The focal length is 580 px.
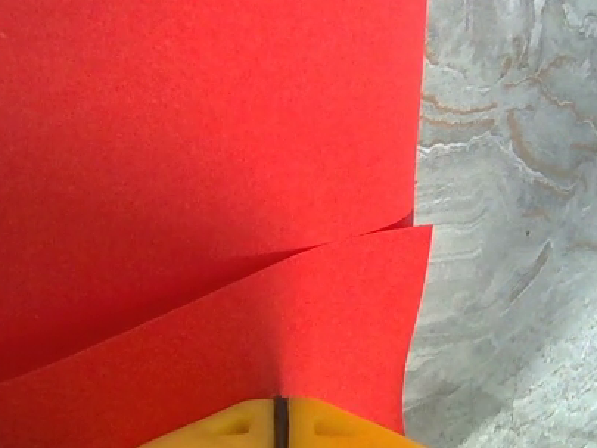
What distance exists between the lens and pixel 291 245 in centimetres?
8.9

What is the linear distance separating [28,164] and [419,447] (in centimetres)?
5.8

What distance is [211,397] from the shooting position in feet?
0.273

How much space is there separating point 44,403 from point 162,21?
0.046 m

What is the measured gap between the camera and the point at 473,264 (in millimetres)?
135

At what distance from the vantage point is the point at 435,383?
134 millimetres

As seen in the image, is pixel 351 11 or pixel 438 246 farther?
pixel 438 246

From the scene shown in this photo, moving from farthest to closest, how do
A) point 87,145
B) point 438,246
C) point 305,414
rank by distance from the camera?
point 438,246 > point 305,414 > point 87,145

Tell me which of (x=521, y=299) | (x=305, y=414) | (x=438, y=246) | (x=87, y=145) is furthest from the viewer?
(x=521, y=299)

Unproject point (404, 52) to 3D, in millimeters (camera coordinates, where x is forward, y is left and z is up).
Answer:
(99, -18, 29)

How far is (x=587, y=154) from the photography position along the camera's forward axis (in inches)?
6.74

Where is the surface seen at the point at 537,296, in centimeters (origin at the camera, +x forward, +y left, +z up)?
(16.7, -6.7, -2.1)

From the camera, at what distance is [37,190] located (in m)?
0.060

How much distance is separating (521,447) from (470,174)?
10.5 cm

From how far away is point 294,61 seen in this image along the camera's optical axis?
82mm

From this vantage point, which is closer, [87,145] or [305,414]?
[87,145]

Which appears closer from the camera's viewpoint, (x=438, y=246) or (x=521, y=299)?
(x=438, y=246)

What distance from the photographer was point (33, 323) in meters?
0.063

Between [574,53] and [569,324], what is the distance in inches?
3.49

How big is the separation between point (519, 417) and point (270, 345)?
119 millimetres

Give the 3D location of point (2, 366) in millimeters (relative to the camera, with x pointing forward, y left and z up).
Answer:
(61, 32, -15)

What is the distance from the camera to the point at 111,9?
0.202 feet

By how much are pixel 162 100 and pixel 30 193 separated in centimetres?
1.9
